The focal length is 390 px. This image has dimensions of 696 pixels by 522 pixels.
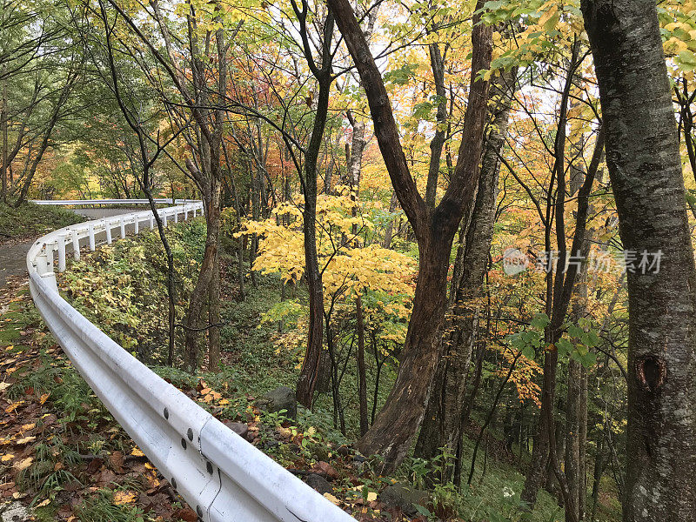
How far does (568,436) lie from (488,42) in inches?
619

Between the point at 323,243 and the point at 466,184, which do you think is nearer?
the point at 466,184

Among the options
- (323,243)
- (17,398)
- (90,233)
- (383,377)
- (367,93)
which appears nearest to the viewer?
(17,398)

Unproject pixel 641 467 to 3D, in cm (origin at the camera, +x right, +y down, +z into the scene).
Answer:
(143, 101, 191)

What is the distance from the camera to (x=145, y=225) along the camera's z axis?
18.3 metres

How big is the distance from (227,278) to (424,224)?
55.9 feet

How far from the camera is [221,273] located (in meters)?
20.0

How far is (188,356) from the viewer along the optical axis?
7984 mm

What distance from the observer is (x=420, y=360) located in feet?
15.8

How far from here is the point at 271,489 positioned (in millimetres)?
1246

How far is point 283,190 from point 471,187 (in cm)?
1929

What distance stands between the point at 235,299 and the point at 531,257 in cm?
1292

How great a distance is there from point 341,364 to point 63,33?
15884mm

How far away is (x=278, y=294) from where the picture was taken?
64.6 ft

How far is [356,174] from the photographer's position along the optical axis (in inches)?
396

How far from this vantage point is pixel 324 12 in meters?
7.93

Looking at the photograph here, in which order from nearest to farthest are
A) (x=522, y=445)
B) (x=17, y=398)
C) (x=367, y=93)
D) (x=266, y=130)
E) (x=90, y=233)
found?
(x=17, y=398) → (x=367, y=93) → (x=90, y=233) → (x=266, y=130) → (x=522, y=445)

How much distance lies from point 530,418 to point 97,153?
2809cm

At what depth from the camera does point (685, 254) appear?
1808 mm

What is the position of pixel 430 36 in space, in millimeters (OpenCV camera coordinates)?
(1281, -3491, 6082)

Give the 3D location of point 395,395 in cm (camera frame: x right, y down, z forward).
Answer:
(59, 167, 485)

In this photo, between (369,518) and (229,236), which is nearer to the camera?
(369,518)

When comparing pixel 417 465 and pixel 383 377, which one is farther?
pixel 383 377
